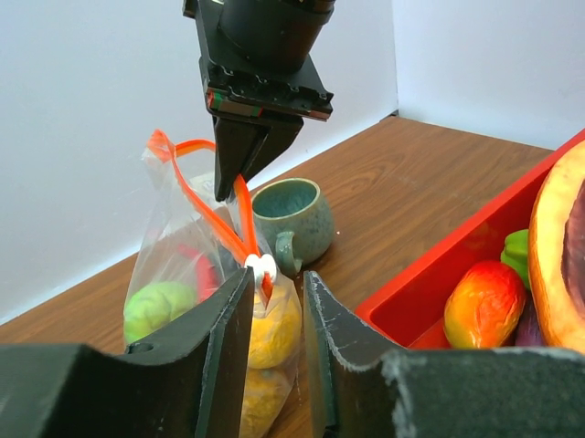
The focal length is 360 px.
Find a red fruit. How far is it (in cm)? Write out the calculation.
Pixel: (484, 307)
Endpoints: (446, 304), (524, 304)
Apparent size = 524 - 446 = 78 px
True size ≈ 6.3 cm
Depth = focal length · true size / apparent size = 360 · 6.3 / 78 = 29.1 cm
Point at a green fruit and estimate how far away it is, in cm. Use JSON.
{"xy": [515, 255], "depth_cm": 34.0}
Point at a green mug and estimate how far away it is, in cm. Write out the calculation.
Pixel: (293, 216)
Endpoints: (265, 238), (328, 204)
Apparent size = √((328 - 265)² + (238 - 204)²) = 72 px
True size ≈ 8.7 cm
Depth = focal length · true size / apparent size = 360 · 8.7 / 72 = 43.5 cm
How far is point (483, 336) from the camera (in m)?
0.279
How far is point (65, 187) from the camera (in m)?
0.501
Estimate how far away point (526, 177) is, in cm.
38.0
